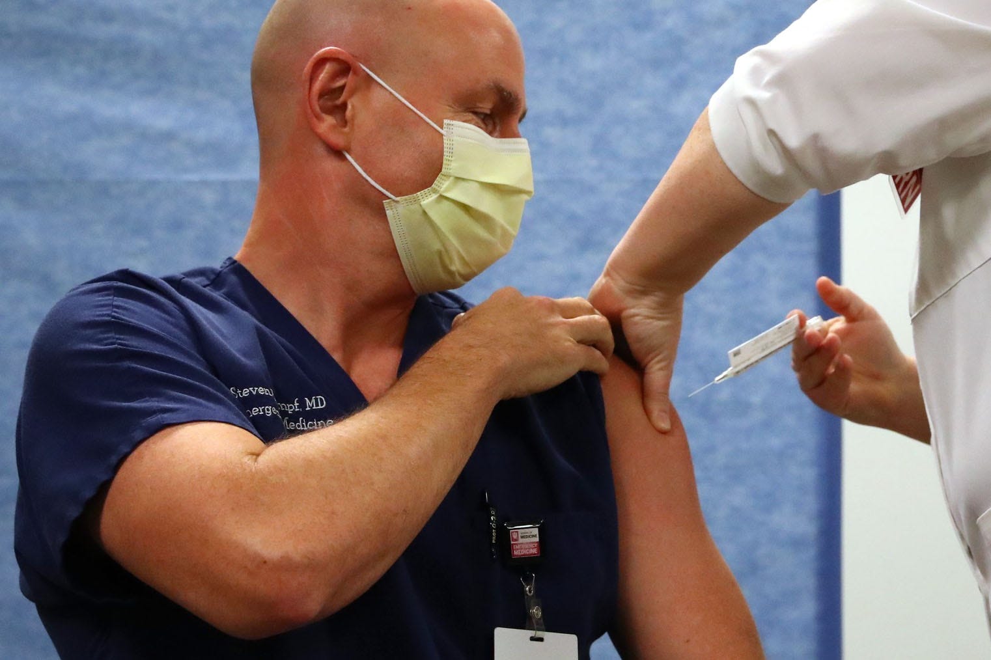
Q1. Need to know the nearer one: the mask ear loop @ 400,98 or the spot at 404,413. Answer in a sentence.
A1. Weighing the mask ear loop @ 400,98 against the spot at 404,413 for camera distance, the nearer is the spot at 404,413.

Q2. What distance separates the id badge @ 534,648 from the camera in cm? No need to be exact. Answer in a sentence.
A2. The distance from the camera to the id badge @ 534,648 is 106 cm.

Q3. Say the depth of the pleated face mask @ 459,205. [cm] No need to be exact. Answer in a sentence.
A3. Looking through the camera, the pleated face mask @ 459,205 is about 115 cm away.

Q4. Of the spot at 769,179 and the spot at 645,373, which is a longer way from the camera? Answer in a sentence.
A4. Of the pair the spot at 769,179 and the spot at 645,373, the one farther out is the spot at 645,373.

